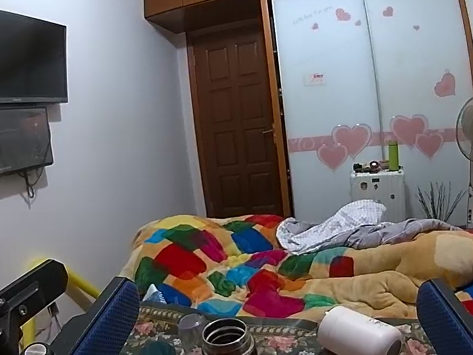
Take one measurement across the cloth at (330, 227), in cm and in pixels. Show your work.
Physical size ≈ 46.4 cm
Edge pixels: (279, 241), (384, 213)
Apparent size = √((384 − 279)² + (241 − 213)²) = 109 px
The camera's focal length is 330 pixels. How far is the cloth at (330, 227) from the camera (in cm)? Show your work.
Depth = focal length × physical size / apparent size = 330 × 46.4 / 109 = 140.5 cm
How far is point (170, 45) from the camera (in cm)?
292.3
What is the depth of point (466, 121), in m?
1.696
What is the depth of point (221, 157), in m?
3.246
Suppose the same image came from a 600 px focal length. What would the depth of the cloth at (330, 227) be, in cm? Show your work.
Depth = focal length × physical size / apparent size = 600 × 46.4 / 109 = 255.4 cm
